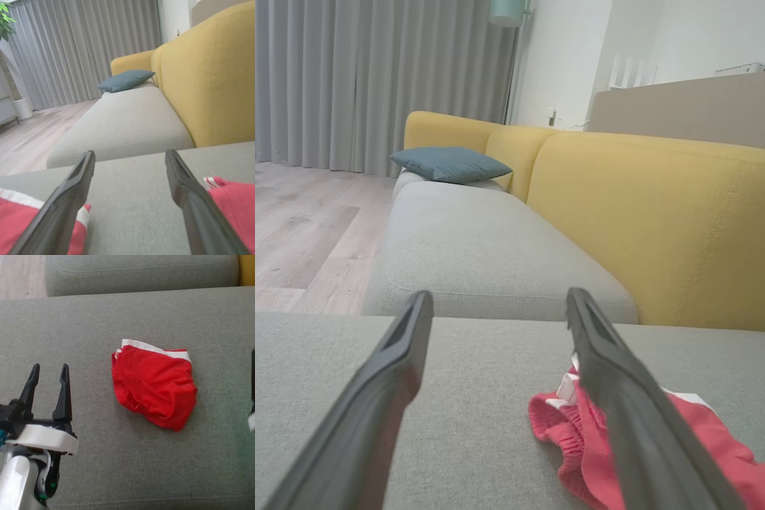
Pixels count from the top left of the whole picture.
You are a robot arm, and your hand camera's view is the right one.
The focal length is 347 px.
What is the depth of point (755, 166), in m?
0.63
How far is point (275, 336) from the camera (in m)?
0.38
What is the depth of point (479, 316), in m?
0.64
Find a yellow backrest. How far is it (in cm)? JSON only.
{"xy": [681, 212], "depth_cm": 70.1}
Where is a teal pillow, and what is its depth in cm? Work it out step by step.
Pixel: (450, 163)
Endpoints: (399, 166), (507, 166)
Size in pixels = 507 - 399 = 108 px
Real size ≈ 56.0 cm
Distance from the camera = focal length × real size / size in pixels = 347 × 56.0 / 108 = 179.9 cm
